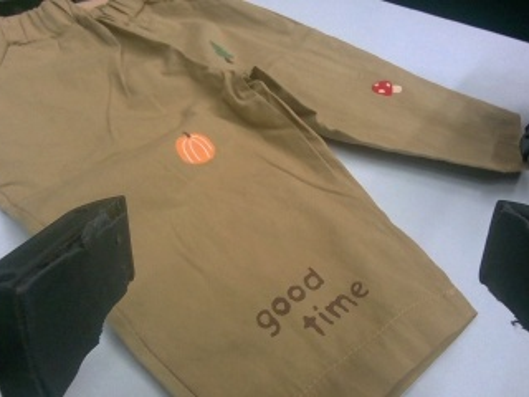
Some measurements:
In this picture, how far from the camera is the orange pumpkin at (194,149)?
Its depth is about 242 millimeters.
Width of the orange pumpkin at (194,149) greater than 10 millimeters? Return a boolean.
true
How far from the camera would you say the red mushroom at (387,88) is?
The depth is 339 millimeters.
